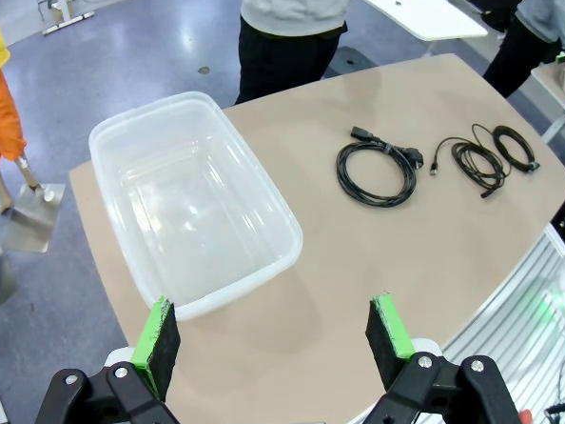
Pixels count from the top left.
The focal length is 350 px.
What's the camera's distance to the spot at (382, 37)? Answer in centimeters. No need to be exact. I'd say 256 cm.
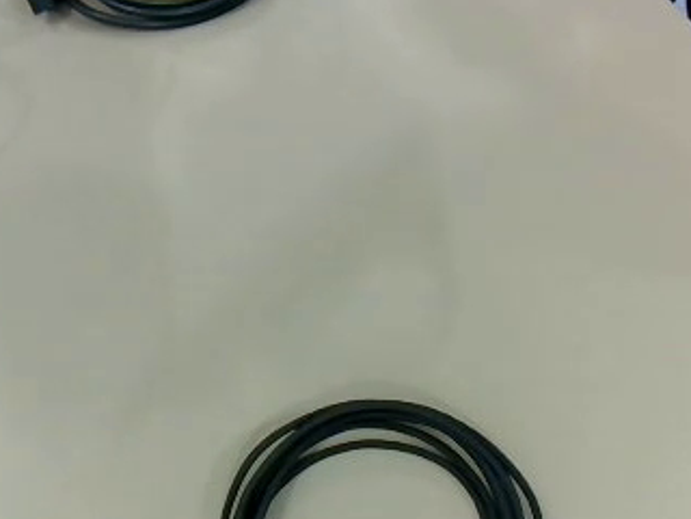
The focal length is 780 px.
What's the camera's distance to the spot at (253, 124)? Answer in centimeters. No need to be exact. I'd say 45 cm.
